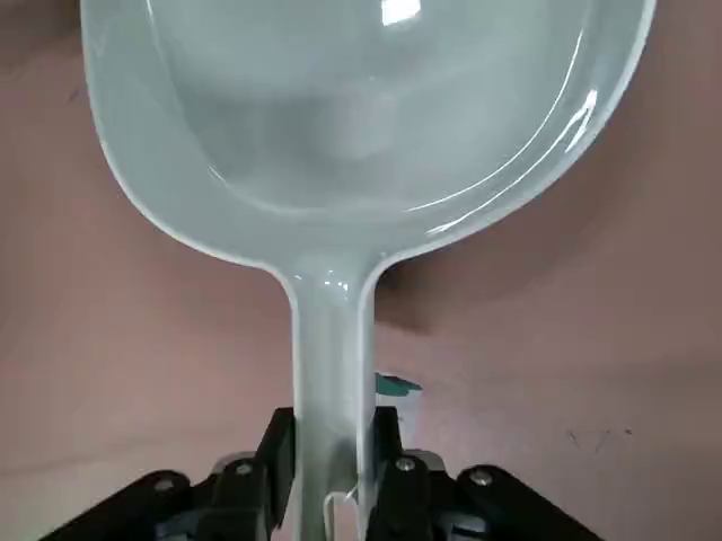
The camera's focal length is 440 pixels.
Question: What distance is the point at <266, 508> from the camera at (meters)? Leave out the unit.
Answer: 0.107

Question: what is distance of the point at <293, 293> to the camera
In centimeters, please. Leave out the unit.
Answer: 15.5

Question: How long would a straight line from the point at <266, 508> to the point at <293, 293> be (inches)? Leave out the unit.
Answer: 2.7

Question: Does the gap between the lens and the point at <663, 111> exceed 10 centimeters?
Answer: Yes.

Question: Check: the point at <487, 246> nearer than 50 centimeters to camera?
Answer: Yes.

